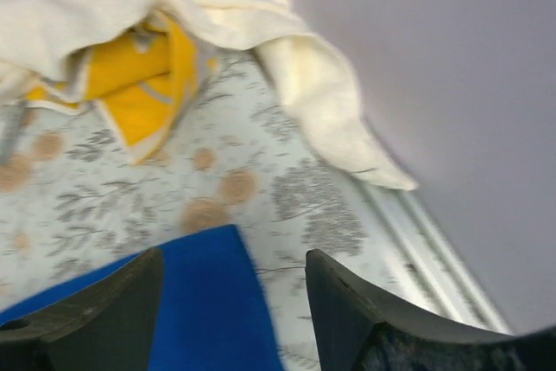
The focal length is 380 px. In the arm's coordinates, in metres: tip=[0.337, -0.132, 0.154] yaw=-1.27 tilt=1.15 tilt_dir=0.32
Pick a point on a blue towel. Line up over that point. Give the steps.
Blue towel: pixel (215, 367)
Going straight down, the gripper lands at: (247, 284)
Error right in the image ≈ -0.024 m
Error up in the image ≈ -0.062 m
Image right, in the arm's axes = (cos(yaw), sin(yaw)) = (cos(-1.27), sin(-1.27)) = (0.296, -0.955)
Image up, in the arm's axes = (-sin(yaw), cos(yaw)) = (0.955, 0.296)
Move = error right × image right + error up × image up = -0.024 × (0.296, -0.955) + (-0.062) × (0.955, 0.296) = (-0.066, 0.005) m
Goal = tip + move = (0.337, -0.132) + (-0.066, 0.005) = (0.271, -0.127) m
Length of the move = √((-0.066)² + 0.005²) = 0.066 m
Already lined up (within 0.02 m)? 0.066 ≥ 0.02, so no
